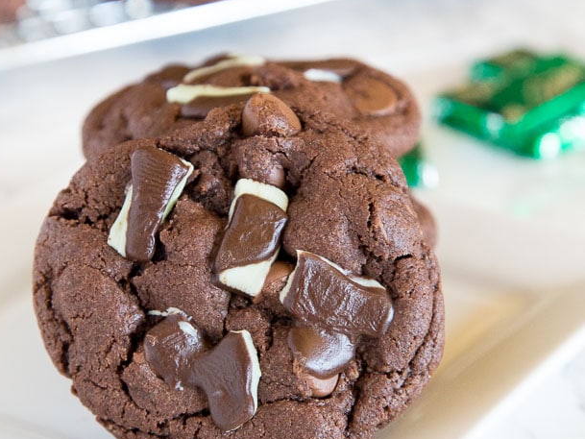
1. How far is the chocolate cookie @ (241, 294) from where the picture was taken in cm? Answer in a sentence.
The distance from the camera to the chocolate cookie @ (241, 294) is 25.1cm.
2. Please tell me the depth of the melted chocolate chunk @ (152, 197) as seen from the camera. Answer in cm. Answer in a sentence.
Looking through the camera, the melted chocolate chunk @ (152, 197) is about 25.2cm away.
3. The melted chocolate chunk @ (152, 197), length end to end in cm? Answer in a sentence.
In real life, the melted chocolate chunk @ (152, 197) is about 2.1cm long.
